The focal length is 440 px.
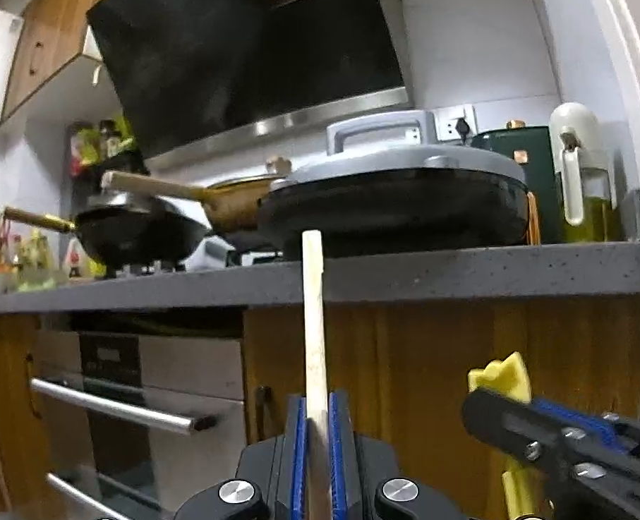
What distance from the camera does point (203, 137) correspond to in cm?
121.4

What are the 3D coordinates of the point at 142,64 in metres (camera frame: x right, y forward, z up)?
(-0.527, 1.143, 0.599)

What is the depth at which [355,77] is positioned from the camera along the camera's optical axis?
97.2 cm

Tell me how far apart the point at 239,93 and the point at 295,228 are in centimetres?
79.9

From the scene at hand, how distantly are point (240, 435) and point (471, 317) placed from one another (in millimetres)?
317

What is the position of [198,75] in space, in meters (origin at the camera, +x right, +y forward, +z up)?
(-0.335, 1.108, 0.520)

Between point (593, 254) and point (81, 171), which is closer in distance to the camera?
point (593, 254)

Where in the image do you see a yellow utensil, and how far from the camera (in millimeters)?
(500, 382), 141 millimeters

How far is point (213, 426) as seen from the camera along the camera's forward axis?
0.528 m

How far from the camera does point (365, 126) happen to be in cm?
50.4

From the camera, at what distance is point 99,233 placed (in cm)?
97.5

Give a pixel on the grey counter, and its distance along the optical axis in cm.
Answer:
[461, 276], 36.8 cm

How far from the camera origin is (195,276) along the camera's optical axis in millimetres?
516

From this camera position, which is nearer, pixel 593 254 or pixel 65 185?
pixel 593 254

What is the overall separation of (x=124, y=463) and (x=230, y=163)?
902 millimetres

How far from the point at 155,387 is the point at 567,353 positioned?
53.6 cm

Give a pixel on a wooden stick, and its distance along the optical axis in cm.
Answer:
[318,371], 13.4 cm

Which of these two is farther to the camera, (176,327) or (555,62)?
(555,62)

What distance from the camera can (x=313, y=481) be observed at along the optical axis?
0.106 m

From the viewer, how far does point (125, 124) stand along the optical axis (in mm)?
1372
